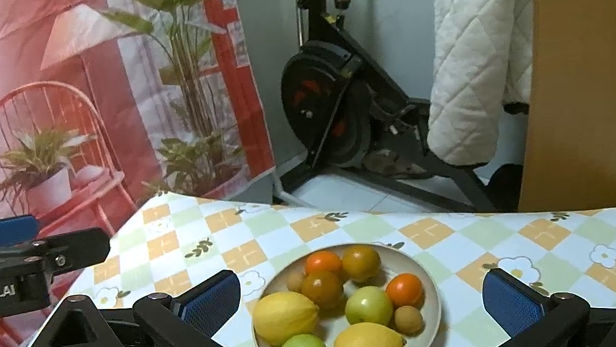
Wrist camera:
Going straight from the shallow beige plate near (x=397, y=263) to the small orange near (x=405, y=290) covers 6.4 cm.
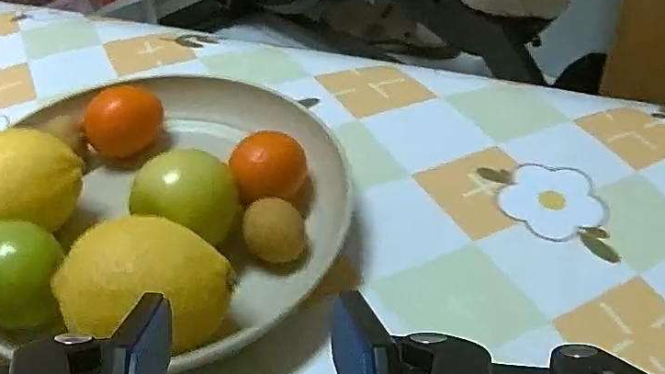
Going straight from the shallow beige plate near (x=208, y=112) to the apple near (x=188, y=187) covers 10.2 cm.
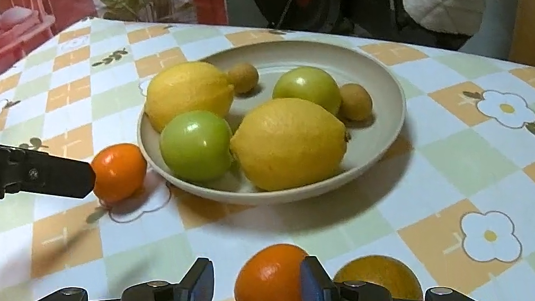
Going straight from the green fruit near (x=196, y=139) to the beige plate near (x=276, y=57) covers 15.3 cm.
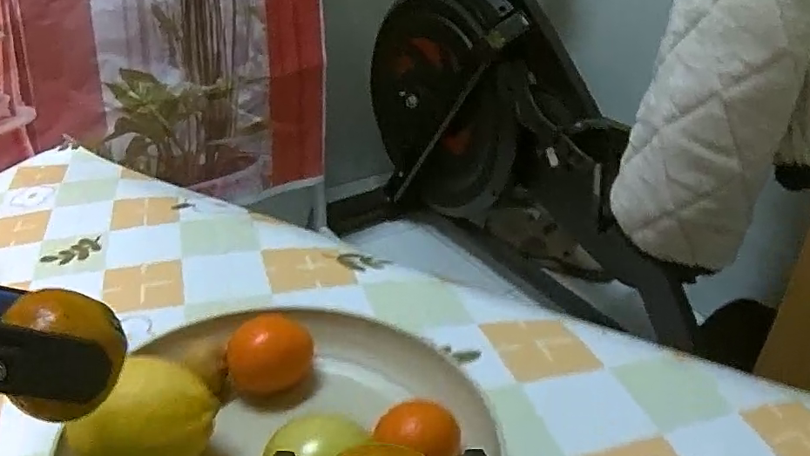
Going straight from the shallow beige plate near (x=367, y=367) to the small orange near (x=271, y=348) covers 5.1 cm.
